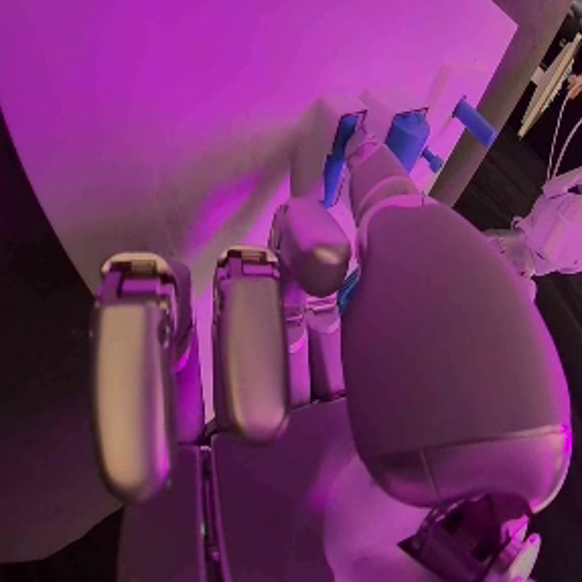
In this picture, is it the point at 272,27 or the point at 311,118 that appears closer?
the point at 272,27

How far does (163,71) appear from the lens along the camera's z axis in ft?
0.21

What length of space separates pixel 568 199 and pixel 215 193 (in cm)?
41.3

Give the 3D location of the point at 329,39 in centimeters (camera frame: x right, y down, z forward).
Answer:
(1.2, -7.9, 8.8)

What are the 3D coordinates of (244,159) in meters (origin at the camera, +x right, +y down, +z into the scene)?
(-0.020, -0.043, 0.107)

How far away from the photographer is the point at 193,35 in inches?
2.46

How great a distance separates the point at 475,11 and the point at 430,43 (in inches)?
2.20

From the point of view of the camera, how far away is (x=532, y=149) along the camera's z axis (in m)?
1.52

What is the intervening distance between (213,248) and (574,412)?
1513mm

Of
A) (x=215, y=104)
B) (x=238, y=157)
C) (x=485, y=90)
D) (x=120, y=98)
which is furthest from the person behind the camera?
(x=485, y=90)

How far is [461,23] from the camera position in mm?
119

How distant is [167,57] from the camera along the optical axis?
63 mm

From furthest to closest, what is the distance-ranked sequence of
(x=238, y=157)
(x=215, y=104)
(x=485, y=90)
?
(x=485, y=90)
(x=238, y=157)
(x=215, y=104)

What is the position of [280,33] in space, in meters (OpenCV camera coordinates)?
(-0.007, -0.070, 0.077)

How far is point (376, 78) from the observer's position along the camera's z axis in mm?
117

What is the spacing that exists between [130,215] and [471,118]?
25.2cm

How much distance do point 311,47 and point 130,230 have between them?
0.09m

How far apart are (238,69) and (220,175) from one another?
36 mm

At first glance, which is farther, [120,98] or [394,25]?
[394,25]

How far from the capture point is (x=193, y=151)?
9.0cm

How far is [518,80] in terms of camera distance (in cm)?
31.1

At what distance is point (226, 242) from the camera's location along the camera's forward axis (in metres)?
0.14

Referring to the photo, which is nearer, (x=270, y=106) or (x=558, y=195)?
(x=270, y=106)
